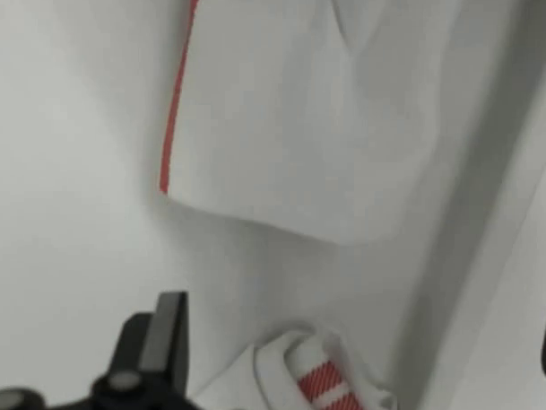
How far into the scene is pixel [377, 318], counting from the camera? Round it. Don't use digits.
Thirty centimetres.
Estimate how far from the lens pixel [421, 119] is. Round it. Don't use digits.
Twenty-seven centimetres.
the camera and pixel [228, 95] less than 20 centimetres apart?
No.
